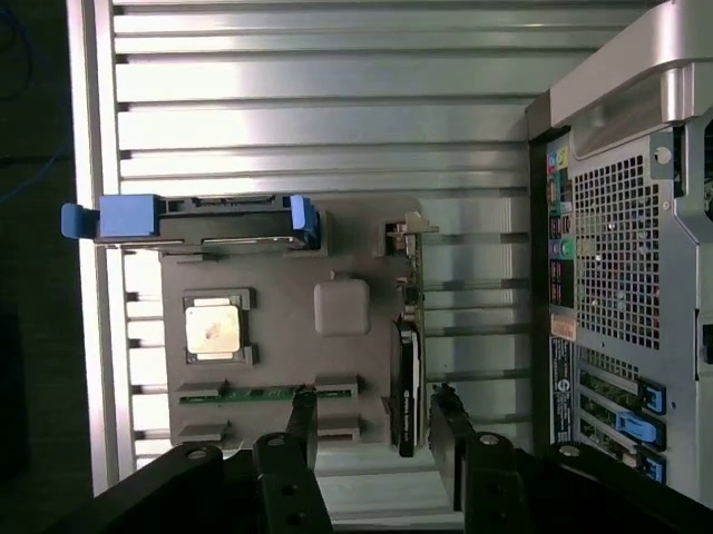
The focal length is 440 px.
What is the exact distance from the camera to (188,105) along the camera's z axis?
0.369 meters

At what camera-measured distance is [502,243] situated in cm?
37.8

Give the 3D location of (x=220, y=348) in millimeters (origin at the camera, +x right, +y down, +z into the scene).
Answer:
(-109, 62, 352)

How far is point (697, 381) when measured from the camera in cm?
21.4

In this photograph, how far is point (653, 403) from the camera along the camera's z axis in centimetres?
24.2

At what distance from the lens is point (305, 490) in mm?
83

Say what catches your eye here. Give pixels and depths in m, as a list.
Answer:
- slatted table (335,124): 0.371 m

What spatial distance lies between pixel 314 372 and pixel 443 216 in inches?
6.78

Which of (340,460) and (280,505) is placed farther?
(340,460)

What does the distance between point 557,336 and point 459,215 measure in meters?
0.128

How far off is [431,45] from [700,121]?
0.217 metres

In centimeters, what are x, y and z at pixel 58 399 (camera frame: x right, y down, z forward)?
(-83.6, 36.0, 122.0)

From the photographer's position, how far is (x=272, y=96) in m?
0.369

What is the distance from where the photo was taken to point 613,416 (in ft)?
0.977

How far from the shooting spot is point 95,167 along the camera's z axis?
1.207 ft

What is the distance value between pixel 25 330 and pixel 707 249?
1.497 meters

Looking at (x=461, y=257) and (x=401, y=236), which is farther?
(x=461, y=257)

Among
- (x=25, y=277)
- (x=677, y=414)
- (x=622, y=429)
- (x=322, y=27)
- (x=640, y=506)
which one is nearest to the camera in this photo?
(x=640, y=506)
